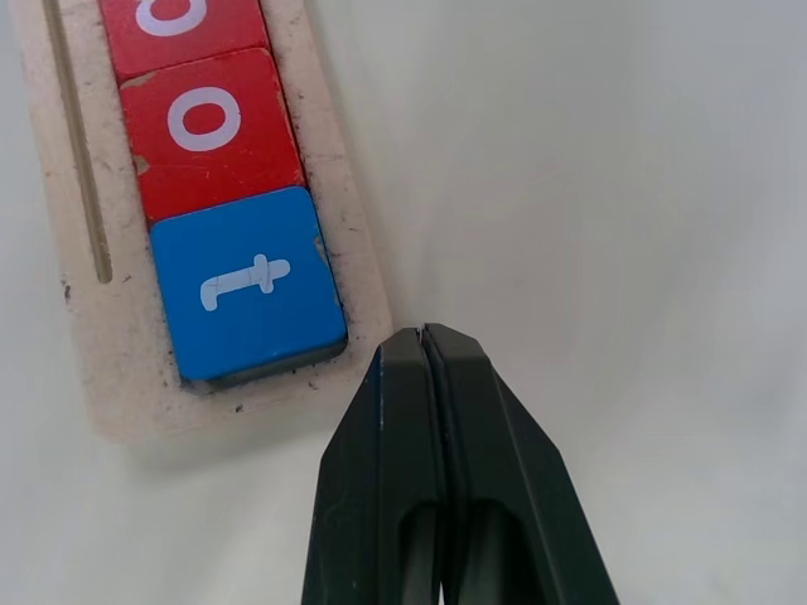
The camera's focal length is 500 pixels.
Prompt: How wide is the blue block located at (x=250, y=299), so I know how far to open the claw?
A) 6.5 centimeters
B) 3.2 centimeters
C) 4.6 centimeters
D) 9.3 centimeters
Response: B)

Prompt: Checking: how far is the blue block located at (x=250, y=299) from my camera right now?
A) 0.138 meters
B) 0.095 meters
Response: B)

